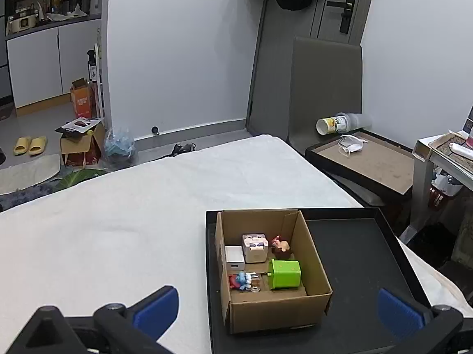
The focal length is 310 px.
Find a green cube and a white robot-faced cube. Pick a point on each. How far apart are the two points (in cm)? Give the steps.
Green cube: at (284, 273), depth ≈ 52.1 cm
White robot-faced cube: at (256, 248), depth ≈ 56.2 cm
Offset across the image ≈ 6.5 cm
Depth offset = 56.2 − 52.1 = 4.1 cm
Total distance = √(offset across the image² + depth offset²) = √(6.5² + 4.1²) = 7.7 cm
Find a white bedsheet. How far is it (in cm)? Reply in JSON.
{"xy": [98, 229], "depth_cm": 59.3}
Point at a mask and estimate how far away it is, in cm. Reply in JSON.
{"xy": [350, 145], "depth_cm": 109.6}
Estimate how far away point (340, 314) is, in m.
0.531
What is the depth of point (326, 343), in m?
0.482
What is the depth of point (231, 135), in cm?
201.0
